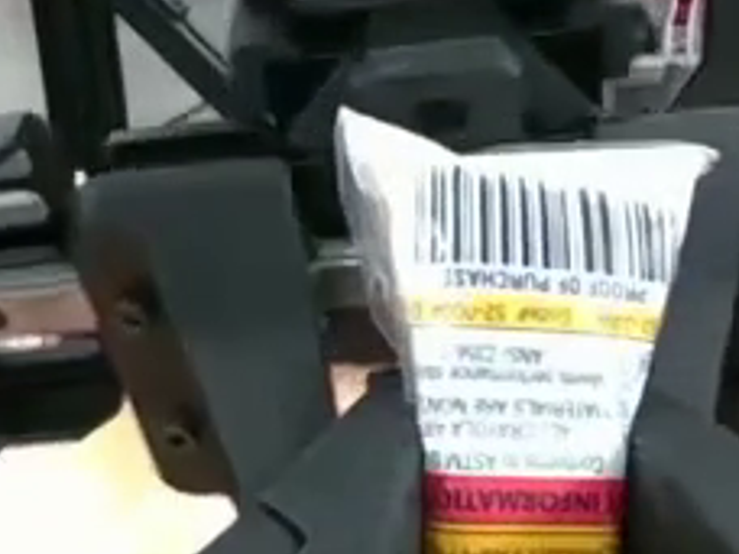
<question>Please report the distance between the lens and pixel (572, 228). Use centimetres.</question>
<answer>about 9.3 centimetres</answer>
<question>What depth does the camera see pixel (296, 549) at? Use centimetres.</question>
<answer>about 6.8 centimetres</answer>
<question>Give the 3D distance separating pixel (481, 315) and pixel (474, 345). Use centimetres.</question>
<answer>about 0.3 centimetres</answer>
